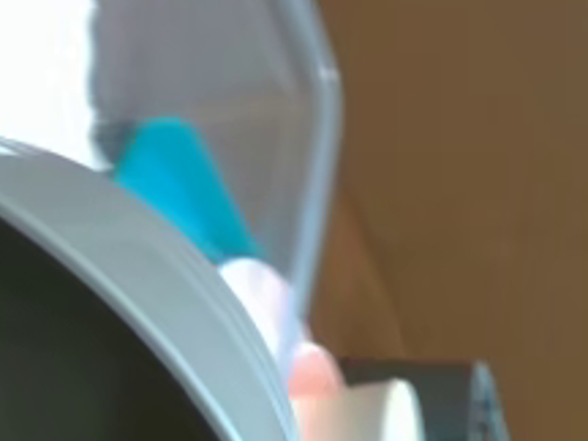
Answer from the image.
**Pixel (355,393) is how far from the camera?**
Roughly 41.9 cm from the viewpoint.

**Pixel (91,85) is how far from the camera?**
Roughly 34.8 cm from the viewpoint.

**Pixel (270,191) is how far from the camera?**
Roughly 32.5 cm from the viewpoint.

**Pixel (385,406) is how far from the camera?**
Roughly 40.2 cm from the viewpoint.

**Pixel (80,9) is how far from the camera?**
Roughly 31.6 cm from the viewpoint.

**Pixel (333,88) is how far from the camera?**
Roughly 33.8 cm from the viewpoint.

